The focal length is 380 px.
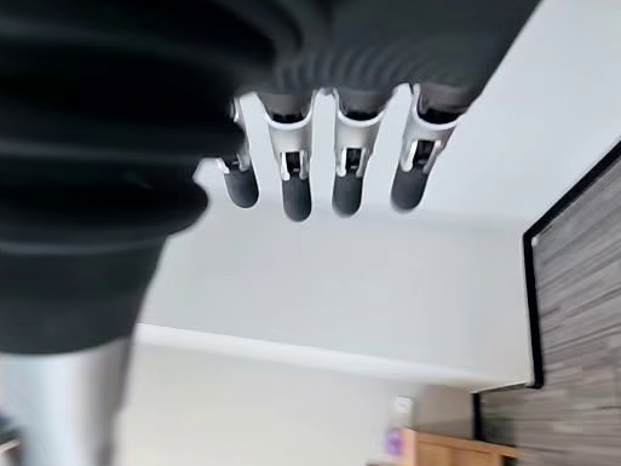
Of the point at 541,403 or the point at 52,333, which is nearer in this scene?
the point at 52,333

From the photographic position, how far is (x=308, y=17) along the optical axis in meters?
0.081

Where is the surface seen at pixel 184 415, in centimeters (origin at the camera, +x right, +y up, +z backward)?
(-62.2, -90.4, -179.4)

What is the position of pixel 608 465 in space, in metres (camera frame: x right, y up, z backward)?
(0.827, -0.646, -1.038)

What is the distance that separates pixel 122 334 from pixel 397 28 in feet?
0.417

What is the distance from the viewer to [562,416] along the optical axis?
1264 mm

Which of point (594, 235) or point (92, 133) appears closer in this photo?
point (92, 133)

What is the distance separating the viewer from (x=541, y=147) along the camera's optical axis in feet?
4.221

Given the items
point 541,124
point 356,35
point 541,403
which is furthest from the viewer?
point 541,403

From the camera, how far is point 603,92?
1.108 m

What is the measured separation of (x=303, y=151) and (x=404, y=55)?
7.7cm

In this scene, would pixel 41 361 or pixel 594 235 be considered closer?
pixel 41 361

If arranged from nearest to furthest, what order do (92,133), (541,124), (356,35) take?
(92,133) < (356,35) < (541,124)

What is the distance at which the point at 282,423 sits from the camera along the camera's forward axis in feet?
5.892

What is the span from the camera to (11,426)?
0.421 feet

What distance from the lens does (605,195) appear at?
4.186 feet

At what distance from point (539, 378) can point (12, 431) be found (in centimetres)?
166.9

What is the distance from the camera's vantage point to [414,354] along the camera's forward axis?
1.426m

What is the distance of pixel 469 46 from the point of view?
0.096 metres

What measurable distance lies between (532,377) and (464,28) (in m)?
1.644

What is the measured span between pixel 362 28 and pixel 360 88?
0.019 metres

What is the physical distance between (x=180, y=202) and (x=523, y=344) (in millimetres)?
1642

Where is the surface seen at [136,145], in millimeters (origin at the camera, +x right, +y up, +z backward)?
(-33, 16, -72)
